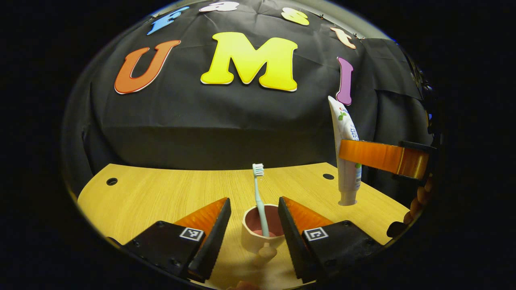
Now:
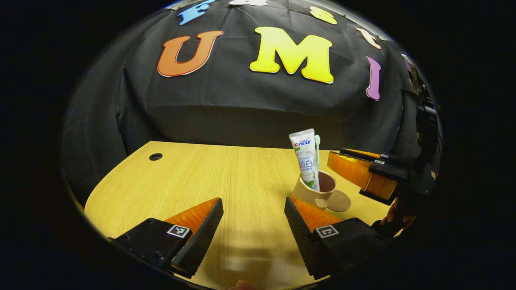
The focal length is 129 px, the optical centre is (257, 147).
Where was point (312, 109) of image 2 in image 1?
[272, 123]
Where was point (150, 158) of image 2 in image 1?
[107, 182]
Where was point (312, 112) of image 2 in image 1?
[272, 126]
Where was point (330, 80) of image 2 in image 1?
[293, 88]
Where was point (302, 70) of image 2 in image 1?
[260, 78]
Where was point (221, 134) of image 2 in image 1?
[173, 157]
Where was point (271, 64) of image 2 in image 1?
[224, 74]
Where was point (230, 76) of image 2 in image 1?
[179, 91]
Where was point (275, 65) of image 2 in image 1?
[229, 74]
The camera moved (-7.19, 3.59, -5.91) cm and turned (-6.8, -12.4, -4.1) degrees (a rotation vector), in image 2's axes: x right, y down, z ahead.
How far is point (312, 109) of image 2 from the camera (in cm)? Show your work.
Same point in image 1: (272, 123)
Lens distortion: too large to triangulate
Estimated depth ≈ 51.0 cm
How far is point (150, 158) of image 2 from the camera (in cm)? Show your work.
Same point in image 1: (107, 182)
Lens distortion: too large to triangulate
Estimated depth ≈ 37.6 cm
